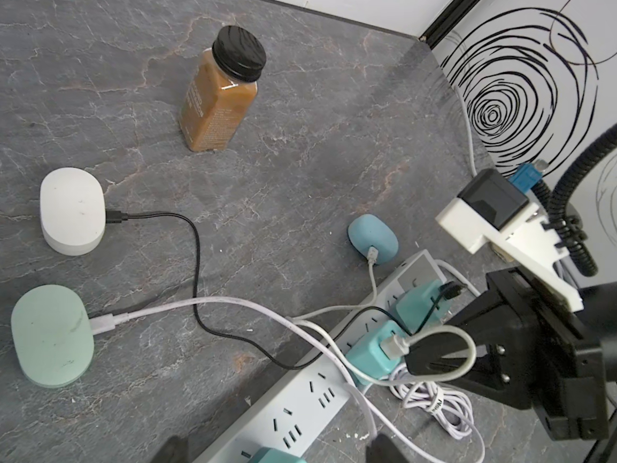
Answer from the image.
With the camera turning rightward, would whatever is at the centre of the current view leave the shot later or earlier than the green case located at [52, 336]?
Later.
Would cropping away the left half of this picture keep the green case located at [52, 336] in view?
No.
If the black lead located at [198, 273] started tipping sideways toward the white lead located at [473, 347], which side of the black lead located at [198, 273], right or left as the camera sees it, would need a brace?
Right.
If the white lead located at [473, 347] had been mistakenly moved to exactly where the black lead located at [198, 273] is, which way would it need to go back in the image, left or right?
Right.
